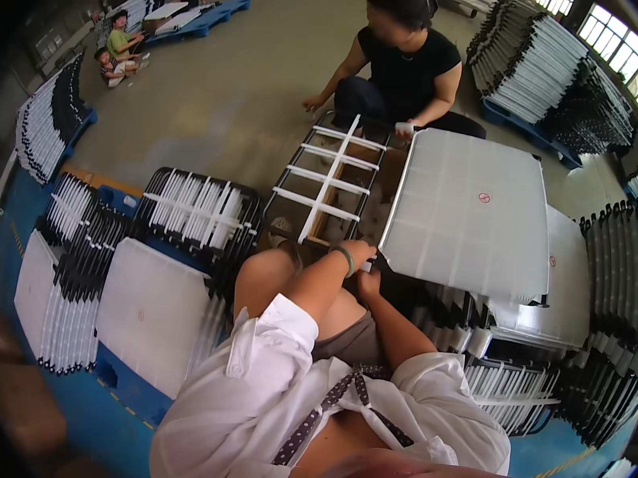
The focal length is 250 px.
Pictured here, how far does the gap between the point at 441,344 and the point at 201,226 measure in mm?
849

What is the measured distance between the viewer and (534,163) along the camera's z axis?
21.81 inches

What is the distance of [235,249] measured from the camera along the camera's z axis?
0.802m

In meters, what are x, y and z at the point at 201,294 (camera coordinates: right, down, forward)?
(-0.372, 0.173, 0.702)

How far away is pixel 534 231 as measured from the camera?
474mm

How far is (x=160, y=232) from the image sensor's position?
0.832 m

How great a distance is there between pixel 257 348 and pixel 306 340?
87 millimetres

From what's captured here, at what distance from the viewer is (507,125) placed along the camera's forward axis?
1338 mm

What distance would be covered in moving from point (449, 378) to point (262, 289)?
37.6cm

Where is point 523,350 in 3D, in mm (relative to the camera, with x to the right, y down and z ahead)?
(846, 462, 674)

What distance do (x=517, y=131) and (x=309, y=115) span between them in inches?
65.20

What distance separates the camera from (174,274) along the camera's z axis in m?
0.718

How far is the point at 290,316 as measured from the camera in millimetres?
306

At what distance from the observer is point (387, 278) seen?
85.1cm

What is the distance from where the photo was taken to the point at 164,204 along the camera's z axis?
2.804ft

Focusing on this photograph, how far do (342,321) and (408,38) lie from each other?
87.4 centimetres

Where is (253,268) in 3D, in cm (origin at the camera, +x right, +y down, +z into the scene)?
(-14.0, 6.2, 50.8)

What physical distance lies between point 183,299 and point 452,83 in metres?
1.258
